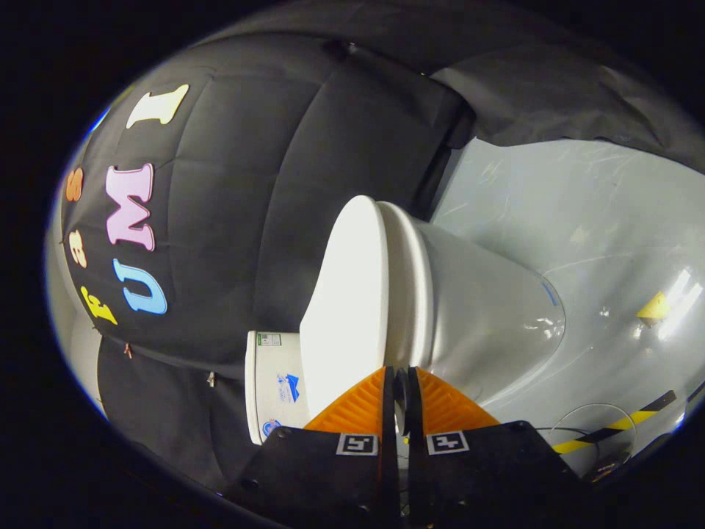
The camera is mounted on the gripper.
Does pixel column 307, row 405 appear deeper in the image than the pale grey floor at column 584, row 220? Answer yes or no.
Yes.
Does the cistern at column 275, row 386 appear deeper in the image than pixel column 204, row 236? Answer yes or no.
No.
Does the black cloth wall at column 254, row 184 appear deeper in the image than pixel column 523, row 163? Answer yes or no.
Yes.
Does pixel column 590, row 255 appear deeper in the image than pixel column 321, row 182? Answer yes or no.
No.
